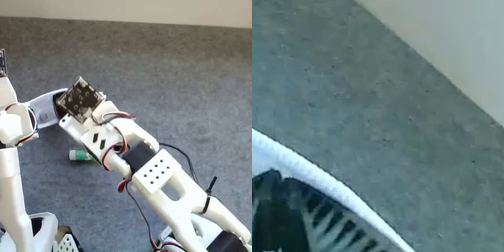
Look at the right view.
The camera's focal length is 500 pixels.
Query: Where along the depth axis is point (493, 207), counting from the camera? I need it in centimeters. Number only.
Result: 40.0
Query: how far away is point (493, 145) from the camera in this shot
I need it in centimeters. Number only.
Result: 45.0
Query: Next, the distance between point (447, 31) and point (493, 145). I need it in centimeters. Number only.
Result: 11.9
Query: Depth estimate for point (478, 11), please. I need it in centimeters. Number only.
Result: 46.2
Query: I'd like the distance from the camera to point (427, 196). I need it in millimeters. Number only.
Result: 384
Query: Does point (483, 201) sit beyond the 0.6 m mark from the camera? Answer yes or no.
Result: No.
